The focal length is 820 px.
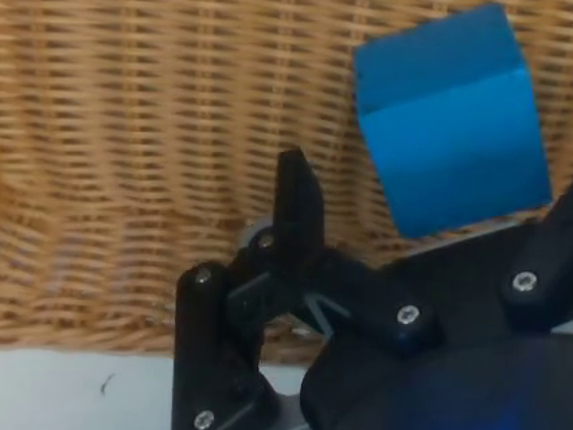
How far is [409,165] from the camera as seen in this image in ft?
0.796

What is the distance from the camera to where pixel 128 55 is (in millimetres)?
287

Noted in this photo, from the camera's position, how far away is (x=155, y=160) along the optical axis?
31.2 centimetres

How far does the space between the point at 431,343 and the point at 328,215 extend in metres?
0.195

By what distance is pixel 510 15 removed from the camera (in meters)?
0.272

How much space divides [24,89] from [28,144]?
0.023m

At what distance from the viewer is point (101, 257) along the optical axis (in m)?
0.324

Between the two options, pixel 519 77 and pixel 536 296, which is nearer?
pixel 536 296

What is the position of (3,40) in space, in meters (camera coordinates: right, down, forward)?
(-0.095, -0.059, 0.287)

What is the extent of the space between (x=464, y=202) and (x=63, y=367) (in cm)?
23.3

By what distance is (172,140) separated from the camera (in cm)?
30.7

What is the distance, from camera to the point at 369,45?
27.2 cm

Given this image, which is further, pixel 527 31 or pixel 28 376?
pixel 28 376

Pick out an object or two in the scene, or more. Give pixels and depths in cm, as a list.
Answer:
- blue cube [452,120]: 23.3 cm
- wicker basket [86,96]: 29.7 cm

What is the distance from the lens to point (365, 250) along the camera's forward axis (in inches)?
12.99

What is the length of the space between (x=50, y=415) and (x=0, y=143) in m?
0.168

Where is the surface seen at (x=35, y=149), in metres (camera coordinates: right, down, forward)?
(-0.092, -0.024, 0.312)

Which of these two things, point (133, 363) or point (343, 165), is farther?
point (133, 363)
